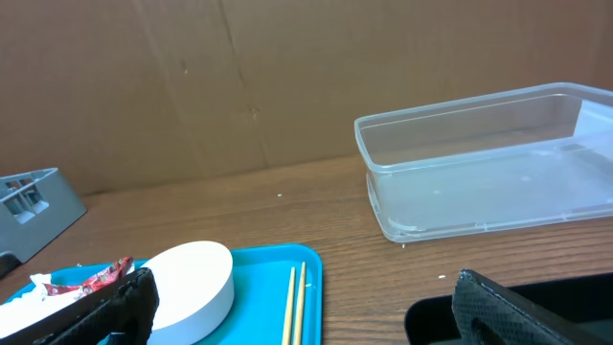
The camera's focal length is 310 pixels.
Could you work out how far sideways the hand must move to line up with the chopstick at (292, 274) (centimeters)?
1.4 to the left

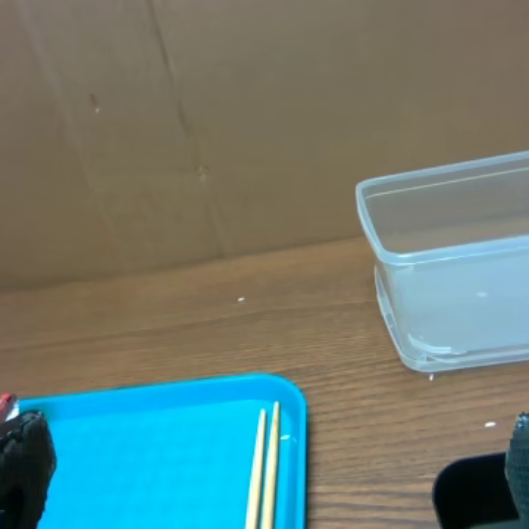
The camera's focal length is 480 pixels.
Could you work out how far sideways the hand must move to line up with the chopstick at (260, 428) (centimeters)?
1.4 to the left

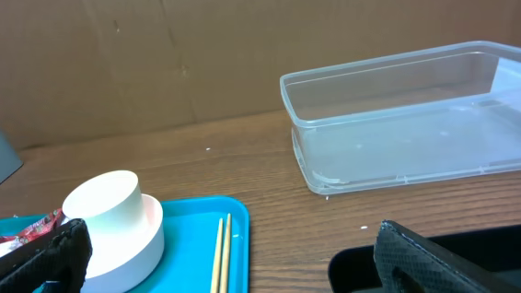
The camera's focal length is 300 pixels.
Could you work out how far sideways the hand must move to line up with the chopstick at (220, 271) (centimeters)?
1.2 to the left

